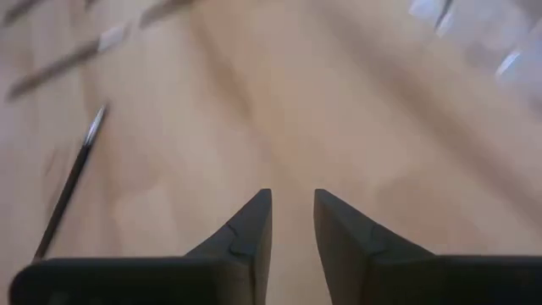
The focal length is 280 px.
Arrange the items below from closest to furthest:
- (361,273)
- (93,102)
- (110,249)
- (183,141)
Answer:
(361,273), (110,249), (183,141), (93,102)

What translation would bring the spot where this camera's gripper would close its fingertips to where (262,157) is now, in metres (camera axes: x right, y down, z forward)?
(-0.015, -0.017, 0.114)

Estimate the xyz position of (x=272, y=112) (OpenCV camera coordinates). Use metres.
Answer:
(0.003, -0.037, 0.243)

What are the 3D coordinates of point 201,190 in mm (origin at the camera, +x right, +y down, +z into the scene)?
(-53, 28, 215)

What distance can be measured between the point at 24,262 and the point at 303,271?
0.20 m

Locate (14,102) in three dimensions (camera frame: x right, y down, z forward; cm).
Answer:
(-25.8, -5.4, 27.9)

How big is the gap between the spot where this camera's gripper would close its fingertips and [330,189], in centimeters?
10.3

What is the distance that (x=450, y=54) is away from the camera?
0.26m

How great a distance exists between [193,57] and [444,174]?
0.25m

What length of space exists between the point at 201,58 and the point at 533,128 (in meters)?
0.29

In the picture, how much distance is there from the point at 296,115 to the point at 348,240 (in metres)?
0.18

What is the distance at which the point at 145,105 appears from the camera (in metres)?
0.26

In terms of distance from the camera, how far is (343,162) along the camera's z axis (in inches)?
8.45

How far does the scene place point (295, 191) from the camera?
0.21 meters

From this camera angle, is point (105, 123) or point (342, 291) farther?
point (105, 123)

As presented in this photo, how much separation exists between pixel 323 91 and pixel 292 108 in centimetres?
3.4

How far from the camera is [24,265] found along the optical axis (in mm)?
200

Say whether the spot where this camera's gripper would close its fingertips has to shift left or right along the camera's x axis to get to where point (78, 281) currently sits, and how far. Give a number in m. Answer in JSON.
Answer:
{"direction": "left", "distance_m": 0.035}

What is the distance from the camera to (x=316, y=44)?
10.86 inches

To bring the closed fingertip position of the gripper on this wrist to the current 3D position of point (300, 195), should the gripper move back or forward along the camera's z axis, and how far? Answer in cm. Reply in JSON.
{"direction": "forward", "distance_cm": 9.6}

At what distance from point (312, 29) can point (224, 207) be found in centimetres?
20.4

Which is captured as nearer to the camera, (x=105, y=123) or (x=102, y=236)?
(x=102, y=236)

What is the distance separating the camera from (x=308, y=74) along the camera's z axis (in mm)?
259

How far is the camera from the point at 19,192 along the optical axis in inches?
9.01

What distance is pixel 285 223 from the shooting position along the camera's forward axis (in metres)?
0.20

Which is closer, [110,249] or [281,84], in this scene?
[110,249]

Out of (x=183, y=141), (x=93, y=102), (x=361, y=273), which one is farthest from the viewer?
(x=93, y=102)
